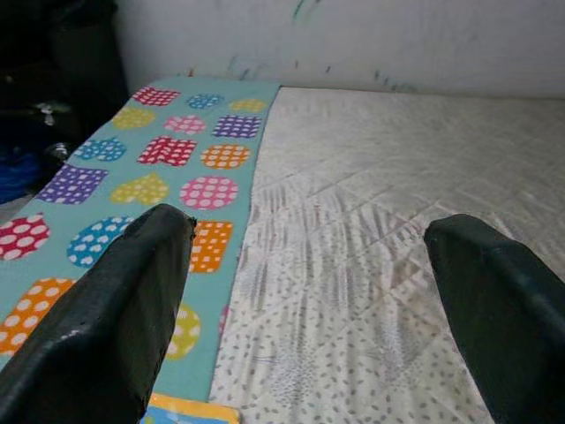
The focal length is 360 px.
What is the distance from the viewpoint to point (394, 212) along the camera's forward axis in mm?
733

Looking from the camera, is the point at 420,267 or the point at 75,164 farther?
the point at 75,164

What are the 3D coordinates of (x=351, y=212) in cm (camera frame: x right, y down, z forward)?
(13.5, 0.9, 72.8)

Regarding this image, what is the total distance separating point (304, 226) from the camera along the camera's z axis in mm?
688

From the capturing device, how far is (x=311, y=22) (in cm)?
120.8

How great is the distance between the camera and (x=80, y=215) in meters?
0.698

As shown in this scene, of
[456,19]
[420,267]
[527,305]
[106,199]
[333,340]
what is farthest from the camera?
[456,19]

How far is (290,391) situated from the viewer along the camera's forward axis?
0.439 m

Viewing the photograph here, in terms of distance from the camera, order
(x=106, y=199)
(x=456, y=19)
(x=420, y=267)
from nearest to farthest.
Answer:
1. (x=420, y=267)
2. (x=106, y=199)
3. (x=456, y=19)

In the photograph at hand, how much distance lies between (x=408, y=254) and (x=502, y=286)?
597 mm

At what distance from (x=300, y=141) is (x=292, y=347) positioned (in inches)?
23.75

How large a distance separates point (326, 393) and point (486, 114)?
108.5cm

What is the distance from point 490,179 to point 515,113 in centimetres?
49.4

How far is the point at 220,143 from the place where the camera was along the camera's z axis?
939 mm

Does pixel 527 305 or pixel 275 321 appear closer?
pixel 527 305

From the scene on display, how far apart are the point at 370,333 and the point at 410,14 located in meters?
1.089

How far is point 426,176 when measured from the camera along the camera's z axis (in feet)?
2.795

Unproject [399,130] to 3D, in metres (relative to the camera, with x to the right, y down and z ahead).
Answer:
(0.331, -0.224, 1.044)

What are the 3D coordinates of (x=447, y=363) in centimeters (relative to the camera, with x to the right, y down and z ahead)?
(21.3, 20.4, 47.4)

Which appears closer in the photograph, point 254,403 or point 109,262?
point 109,262

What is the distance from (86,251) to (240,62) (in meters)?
0.916

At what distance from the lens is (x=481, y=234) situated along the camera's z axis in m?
0.085

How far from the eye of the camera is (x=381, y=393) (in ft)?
1.444
